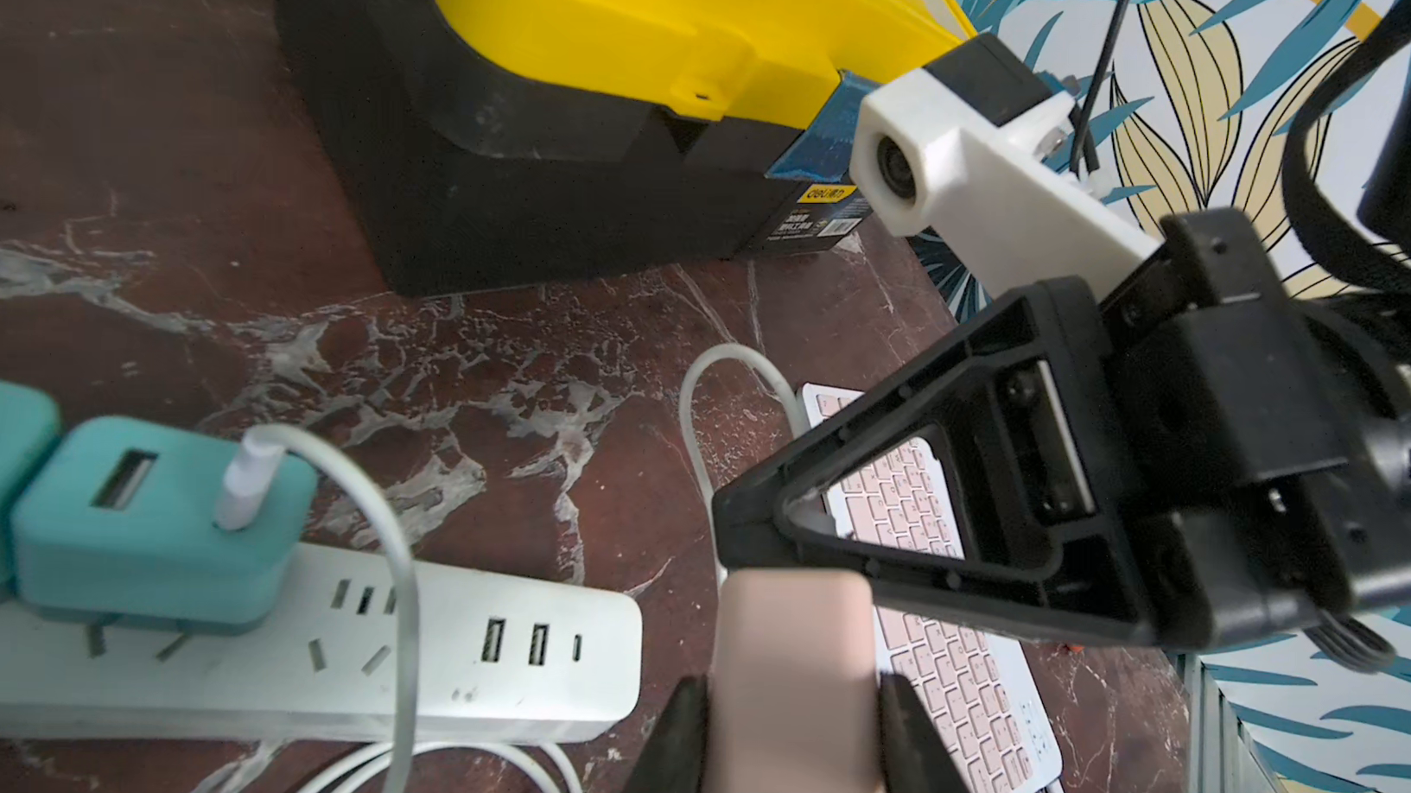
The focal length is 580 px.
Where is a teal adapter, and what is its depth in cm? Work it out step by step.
Pixel: (126, 548)
Edges: (137, 623), (179, 429)
Apparent size = √((179 - 137)² + (623 - 429)²) = 198 px
Actual size ≈ 4.2 cm
Depth = focal length × actual size / apparent size = 580 × 4.2 / 198 = 12.3 cm
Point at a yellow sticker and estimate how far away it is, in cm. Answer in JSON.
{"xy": [823, 199], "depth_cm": 38.0}
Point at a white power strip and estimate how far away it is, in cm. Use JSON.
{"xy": [529, 663], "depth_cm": 18.4}
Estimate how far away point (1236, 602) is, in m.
0.089
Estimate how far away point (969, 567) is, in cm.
11.0
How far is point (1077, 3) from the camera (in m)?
0.547
